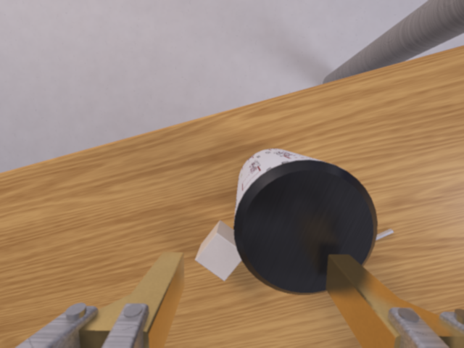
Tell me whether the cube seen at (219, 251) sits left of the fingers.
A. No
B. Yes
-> B.
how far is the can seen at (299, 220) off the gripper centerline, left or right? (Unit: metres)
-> Right by 0.02m.
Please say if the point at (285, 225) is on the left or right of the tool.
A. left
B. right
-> B.
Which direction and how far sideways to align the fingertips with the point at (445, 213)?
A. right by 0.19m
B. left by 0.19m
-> A.
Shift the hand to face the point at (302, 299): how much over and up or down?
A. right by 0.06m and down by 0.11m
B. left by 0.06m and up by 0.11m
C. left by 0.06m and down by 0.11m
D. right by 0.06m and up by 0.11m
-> A.
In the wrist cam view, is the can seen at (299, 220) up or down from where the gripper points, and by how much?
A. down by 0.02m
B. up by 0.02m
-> B.
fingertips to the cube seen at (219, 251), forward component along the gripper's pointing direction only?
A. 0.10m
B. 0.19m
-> A.
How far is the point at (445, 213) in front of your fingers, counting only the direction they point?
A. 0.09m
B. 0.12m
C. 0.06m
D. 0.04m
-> B.
